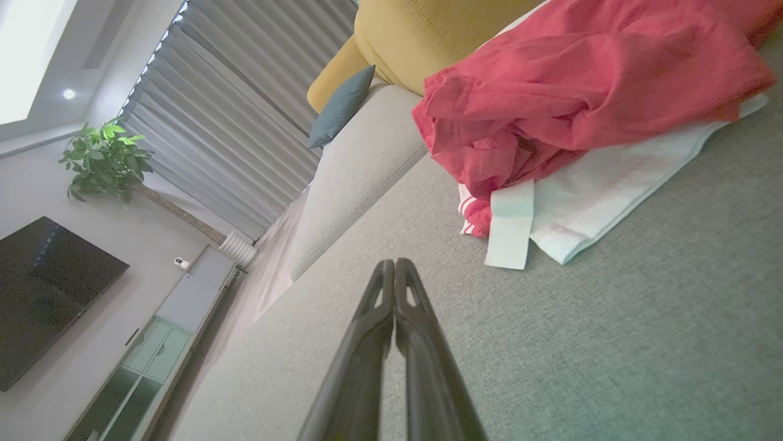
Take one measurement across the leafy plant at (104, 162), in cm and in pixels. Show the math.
True size: about 69.7 cm
Endpoints: (104, 193), (106, 122)
Apparent size = sqrt((106 - 104)^2 + (193 - 122)^2) = 71 px
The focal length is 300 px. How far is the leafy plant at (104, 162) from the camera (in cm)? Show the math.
Distance = focal length * true size / apparent size = 300 * 69.7 / 71 = 294.5 cm
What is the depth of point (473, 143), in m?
0.19
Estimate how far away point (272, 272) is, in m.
2.43
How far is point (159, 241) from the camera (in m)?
3.03
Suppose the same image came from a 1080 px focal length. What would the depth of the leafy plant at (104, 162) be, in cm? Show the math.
Distance = focal length * true size / apparent size = 1080 * 69.7 / 71 = 1060.2 cm
